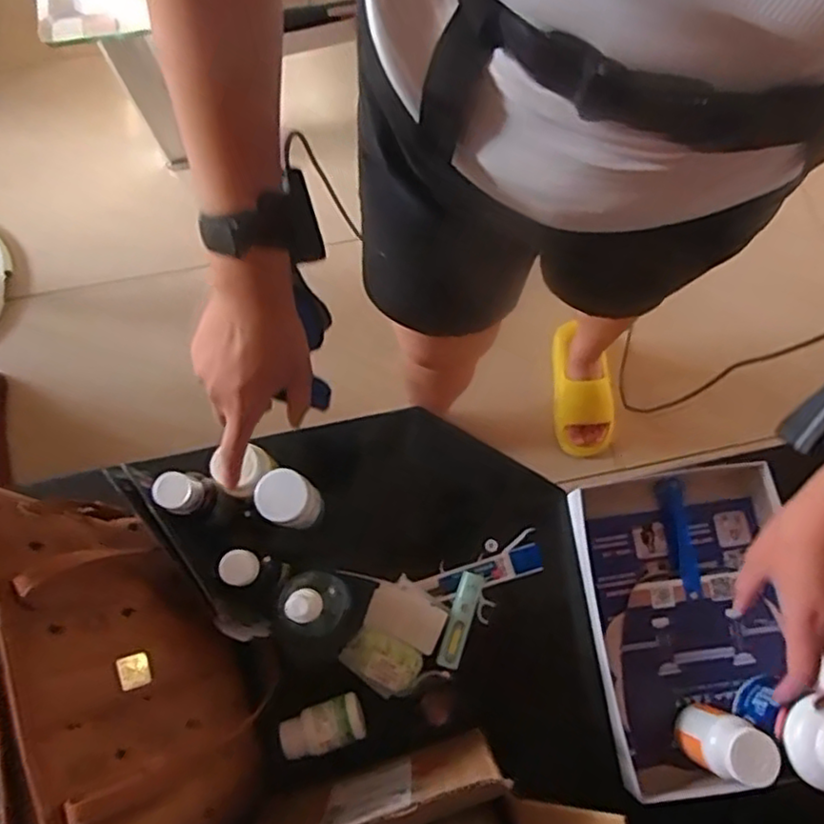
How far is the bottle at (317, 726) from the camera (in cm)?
60.6
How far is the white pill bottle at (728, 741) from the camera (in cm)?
58.2
